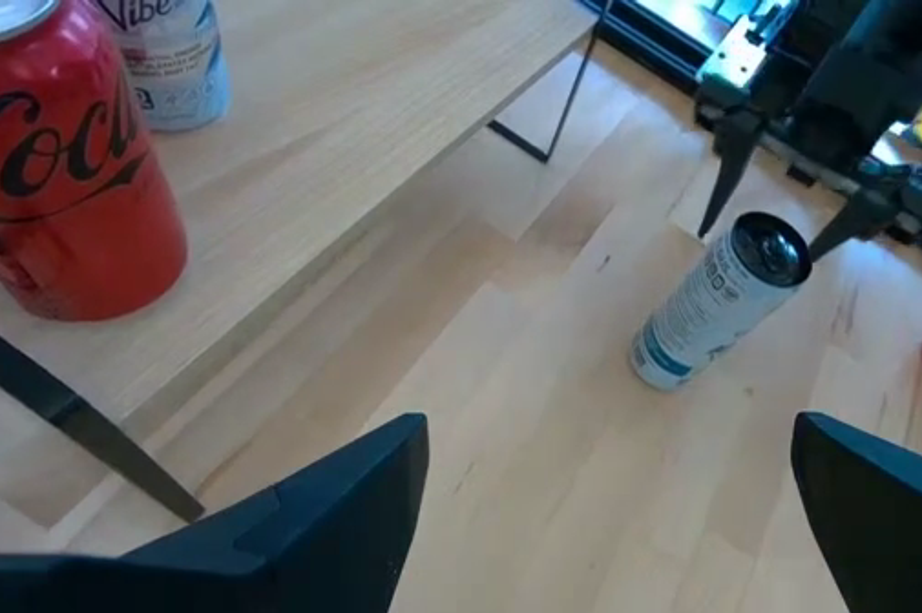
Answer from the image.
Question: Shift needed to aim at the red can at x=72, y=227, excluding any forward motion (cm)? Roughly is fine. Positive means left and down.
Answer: +16, -2

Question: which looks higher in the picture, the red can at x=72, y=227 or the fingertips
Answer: the red can at x=72, y=227

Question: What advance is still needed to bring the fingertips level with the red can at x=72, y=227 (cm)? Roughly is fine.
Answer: 9

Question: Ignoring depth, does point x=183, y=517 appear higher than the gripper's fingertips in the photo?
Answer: no

